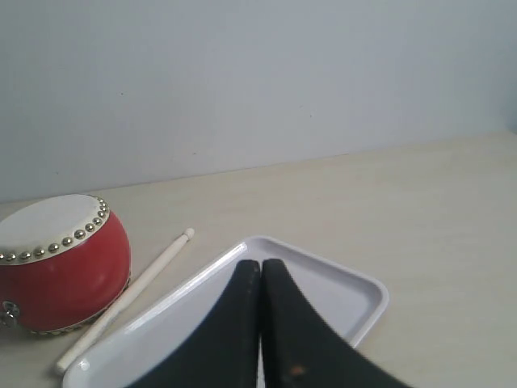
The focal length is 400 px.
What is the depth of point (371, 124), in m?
0.661
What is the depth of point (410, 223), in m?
0.490
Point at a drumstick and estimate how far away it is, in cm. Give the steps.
Pixel: (130, 297)
Edge pixels: (56, 373), (192, 229)
Size in pixels = √((192 − 56)² + (373 − 229)²) = 198 px
Actual size ≈ 22.4 cm
Depth = focal length × actual size / size in pixels = 400 × 22.4 / 198 = 45.3 cm
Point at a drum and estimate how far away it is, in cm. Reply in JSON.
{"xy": [60, 262], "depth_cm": 37.6}
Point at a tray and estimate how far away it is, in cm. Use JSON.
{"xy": [355, 301], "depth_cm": 39.0}
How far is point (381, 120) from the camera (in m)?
0.658
